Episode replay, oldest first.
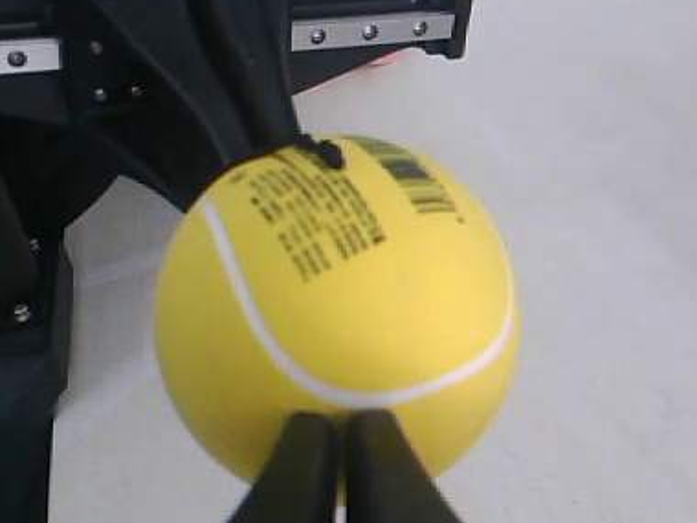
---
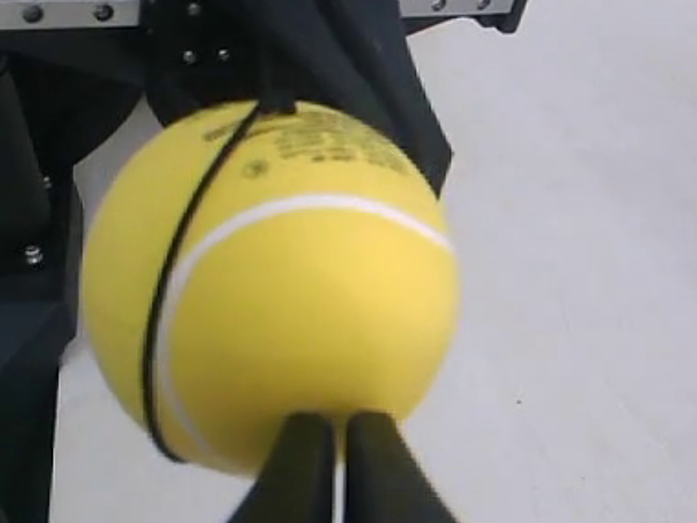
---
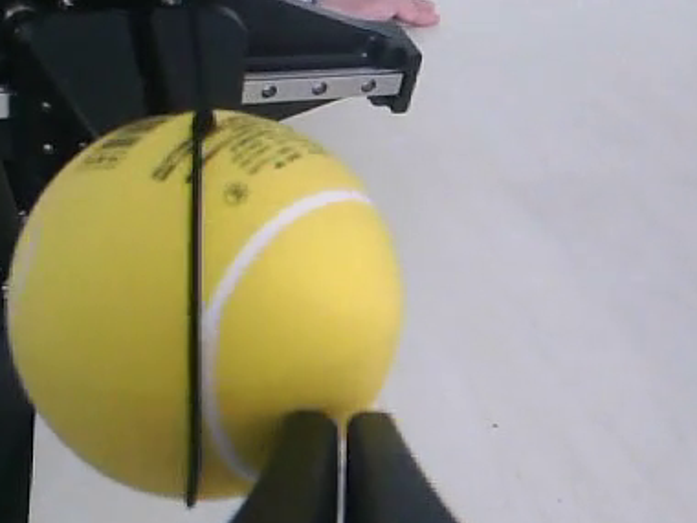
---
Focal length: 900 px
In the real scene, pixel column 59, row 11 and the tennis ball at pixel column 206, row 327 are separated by 121 millimetres, point to point.
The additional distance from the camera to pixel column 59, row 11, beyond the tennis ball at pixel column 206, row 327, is 90 millimetres.
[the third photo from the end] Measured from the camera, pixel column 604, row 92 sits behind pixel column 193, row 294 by 483 millimetres.
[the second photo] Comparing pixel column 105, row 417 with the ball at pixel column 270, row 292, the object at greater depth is pixel column 105, row 417.
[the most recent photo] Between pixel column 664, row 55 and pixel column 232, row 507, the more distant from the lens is pixel column 664, row 55.
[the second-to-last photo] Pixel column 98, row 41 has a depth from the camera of 214 millimetres.
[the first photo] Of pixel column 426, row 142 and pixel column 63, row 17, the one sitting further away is pixel column 426, row 142.
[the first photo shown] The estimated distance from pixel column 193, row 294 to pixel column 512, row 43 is 634 millimetres.
